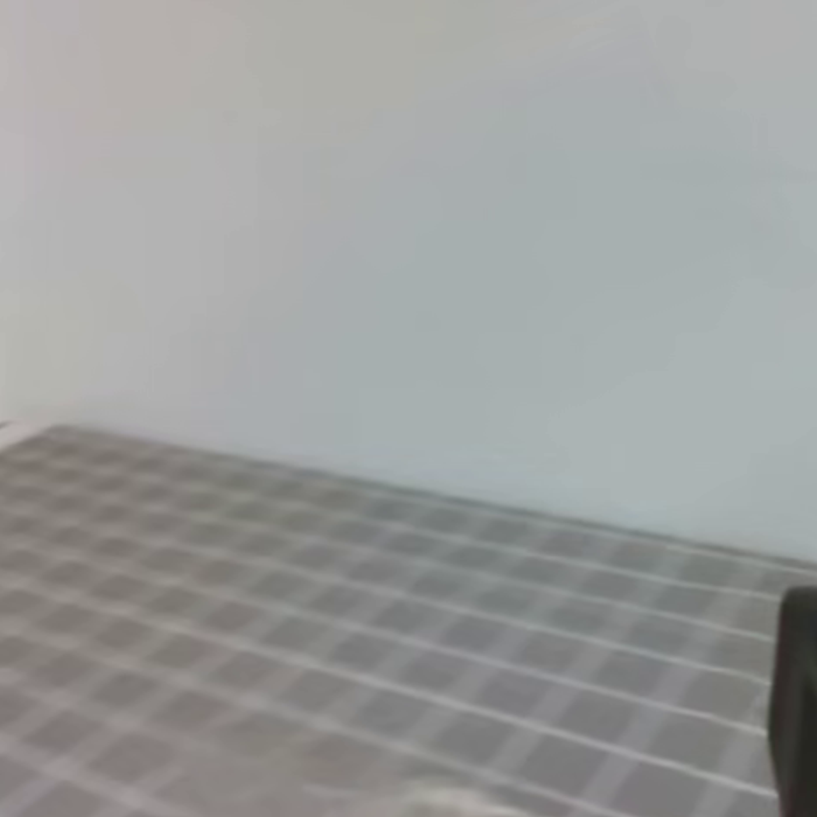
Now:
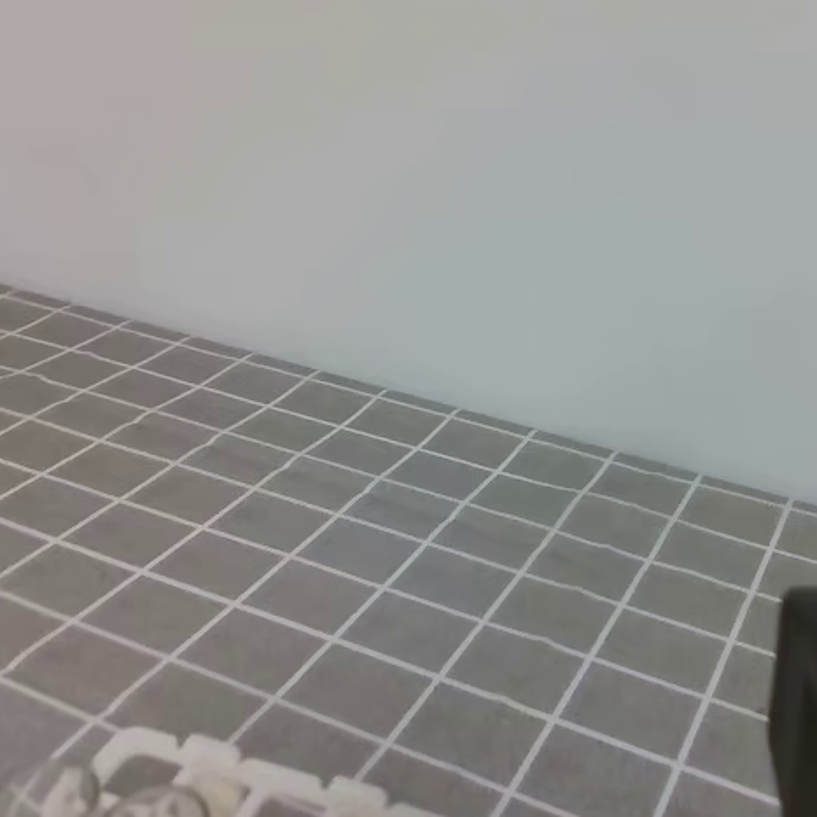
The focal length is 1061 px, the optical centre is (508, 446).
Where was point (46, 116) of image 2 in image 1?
[268, 315]
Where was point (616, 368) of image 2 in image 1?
[760, 481]
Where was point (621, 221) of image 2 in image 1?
[752, 357]
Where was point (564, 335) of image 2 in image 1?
[710, 456]
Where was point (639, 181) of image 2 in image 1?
[764, 323]
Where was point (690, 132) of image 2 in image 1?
[804, 281]
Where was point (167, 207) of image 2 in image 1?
[367, 378]
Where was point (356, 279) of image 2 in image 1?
[527, 423]
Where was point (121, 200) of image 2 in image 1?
[330, 376]
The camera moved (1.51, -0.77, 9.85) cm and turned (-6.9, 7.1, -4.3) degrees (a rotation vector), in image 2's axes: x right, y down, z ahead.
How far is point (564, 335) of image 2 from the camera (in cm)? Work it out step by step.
Same point in image 1: (710, 456)
Lens distortion: small
Corrected for the turn = (710, 456) rotated by (6.9, -7.1, 4.3) degrees = (580, 339)
Shift in x = 580 - 564 = 16 px
Pixels from centre = 580 - 508 = 72 px
Depth = (focal length * move right - pixels from centre * move ahead) / shift = (1061 * 1.51 - 72 * 9.85) / 16 = (1602.11 - 709.2) / 16 = 892.91 / 16 = 55.8 cm
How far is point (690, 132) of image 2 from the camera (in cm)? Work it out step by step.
Same point in image 1: (804, 281)
Lens distortion: small
Corrected for the turn = (804, 281) rotated by (6.9, -7.1, 4.3) degrees = (688, 171)
Shift in y = 171 - 132 = 39 px
Pixels from centre = 171 - 446 = -275 px
Depth = (focal length * move down - pixels from centre * move ahead) / shift = (1061 * (-0.77) - (-275) * 9.85) / 39 = (-816.97 - (-2708.75)) / 39 = 1891.78 / 39 = 48.5 cm
